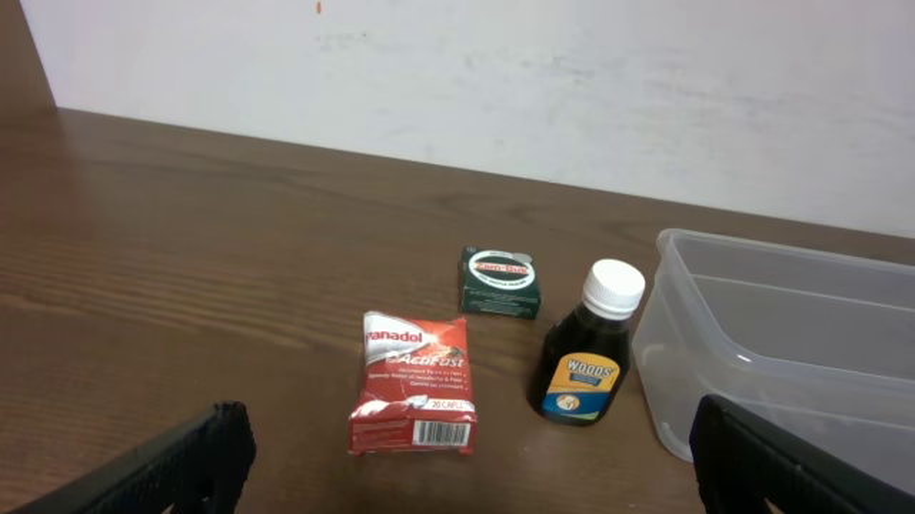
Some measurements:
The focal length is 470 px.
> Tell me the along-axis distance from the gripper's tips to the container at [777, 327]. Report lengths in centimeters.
About 23.1 cm.
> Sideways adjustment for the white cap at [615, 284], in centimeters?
Right by 8.0 cm.
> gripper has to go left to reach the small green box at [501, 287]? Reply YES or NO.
NO.
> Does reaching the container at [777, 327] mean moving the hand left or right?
Right.
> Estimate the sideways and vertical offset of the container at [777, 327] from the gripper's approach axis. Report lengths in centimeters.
Right by 24.8 cm / down by 13.7 cm.
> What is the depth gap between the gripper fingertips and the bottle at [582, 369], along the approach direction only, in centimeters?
About 14.1 cm.
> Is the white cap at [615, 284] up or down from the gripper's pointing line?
Down.
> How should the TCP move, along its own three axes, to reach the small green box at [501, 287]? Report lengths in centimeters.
Right by 3.1 cm / down by 11.1 cm / forward by 24.9 cm.
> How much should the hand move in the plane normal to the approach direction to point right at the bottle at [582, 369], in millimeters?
Right by 70 mm / down by 103 mm.
